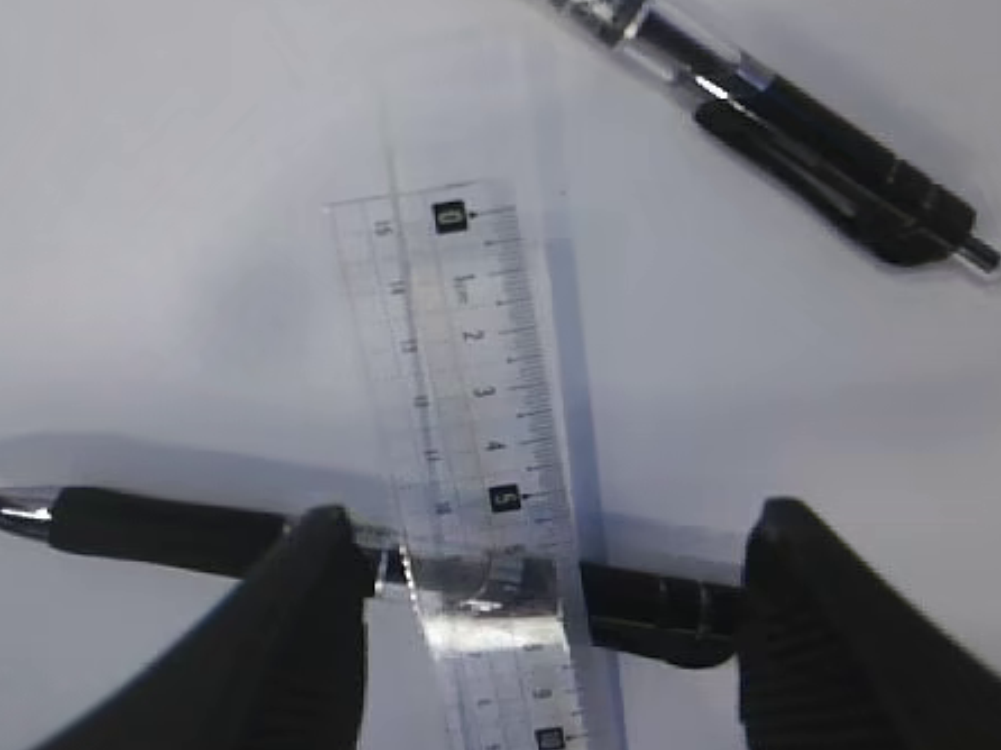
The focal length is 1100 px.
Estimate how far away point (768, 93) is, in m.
0.181
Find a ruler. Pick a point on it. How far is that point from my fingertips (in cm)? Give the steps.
Where the fingertips would meet: pixel (546, 535), depth ~ 12.1 cm
Ruler: pixel (434, 261), depth ~ 17.4 cm
Ahead = object depth - fingertip depth = 17.4 - 12.1 = 5.3 cm
Right of the fingertips ~ -1.8 cm
Down from the fingertips ~ -3.2 cm
Total distance = sqrt(ahead**2 + right**2 + down**2) = sqrt(5.3**2 + (-1.8)**2 + (-3.2)**2) = 6.4 cm
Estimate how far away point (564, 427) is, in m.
0.199
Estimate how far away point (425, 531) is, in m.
0.196
